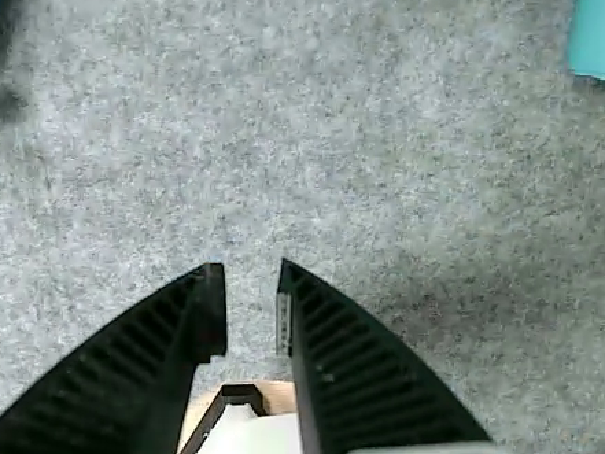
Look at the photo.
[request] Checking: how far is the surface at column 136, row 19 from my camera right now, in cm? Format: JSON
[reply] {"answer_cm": 19.4}
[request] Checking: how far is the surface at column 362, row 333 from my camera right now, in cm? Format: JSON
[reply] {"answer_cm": 11.0}
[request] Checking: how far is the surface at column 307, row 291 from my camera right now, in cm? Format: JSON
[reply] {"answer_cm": 12.6}
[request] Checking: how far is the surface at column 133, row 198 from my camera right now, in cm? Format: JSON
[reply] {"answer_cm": 22.3}
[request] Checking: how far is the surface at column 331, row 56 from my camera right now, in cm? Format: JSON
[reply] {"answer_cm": 20.3}
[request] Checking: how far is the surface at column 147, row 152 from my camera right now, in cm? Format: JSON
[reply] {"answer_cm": 21.5}
